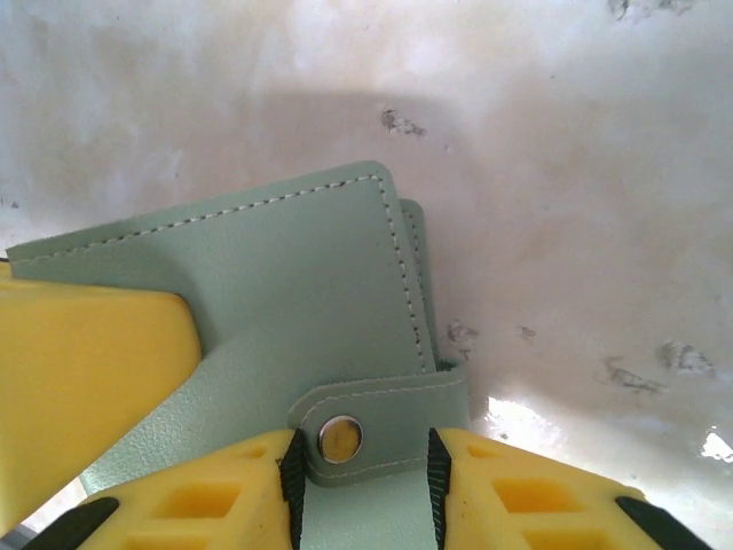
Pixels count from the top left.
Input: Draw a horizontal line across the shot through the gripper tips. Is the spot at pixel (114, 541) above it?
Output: no
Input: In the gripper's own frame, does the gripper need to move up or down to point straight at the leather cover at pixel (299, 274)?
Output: up
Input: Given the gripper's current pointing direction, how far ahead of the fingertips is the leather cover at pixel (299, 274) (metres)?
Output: 0.014
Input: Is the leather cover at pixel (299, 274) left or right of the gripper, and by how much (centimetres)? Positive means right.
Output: -1.4
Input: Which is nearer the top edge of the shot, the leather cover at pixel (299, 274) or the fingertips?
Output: the leather cover at pixel (299, 274)
